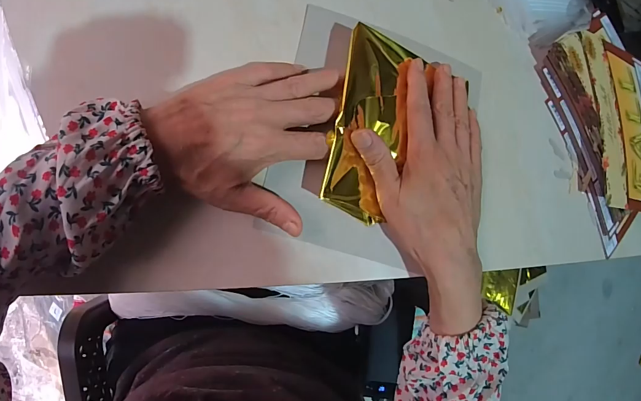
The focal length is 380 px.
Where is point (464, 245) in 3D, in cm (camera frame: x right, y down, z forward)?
(10.7, 2.9, 26.3)

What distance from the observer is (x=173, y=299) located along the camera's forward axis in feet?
1.44

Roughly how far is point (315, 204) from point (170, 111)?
0.12 m

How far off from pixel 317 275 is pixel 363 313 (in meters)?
0.19

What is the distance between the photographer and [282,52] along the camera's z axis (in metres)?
0.28

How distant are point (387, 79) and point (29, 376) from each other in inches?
56.48

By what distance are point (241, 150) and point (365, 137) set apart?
0.282ft

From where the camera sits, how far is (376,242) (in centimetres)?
29.5

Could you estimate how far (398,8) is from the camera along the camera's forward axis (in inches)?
12.26

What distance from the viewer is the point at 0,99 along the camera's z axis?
23.8 cm

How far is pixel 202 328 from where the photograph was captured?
1.429 ft

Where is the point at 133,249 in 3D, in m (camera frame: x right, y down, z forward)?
(-0.141, 0.035, 0.260)

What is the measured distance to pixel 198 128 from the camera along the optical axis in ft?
0.76

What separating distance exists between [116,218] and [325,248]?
6.04 inches

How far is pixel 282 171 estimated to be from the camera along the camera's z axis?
0.930 ft

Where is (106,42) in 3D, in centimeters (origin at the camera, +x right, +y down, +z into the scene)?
(-16.7, -14.1, 25.9)

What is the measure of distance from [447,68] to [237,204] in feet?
0.70

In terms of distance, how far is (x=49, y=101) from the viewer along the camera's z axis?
0.25 meters
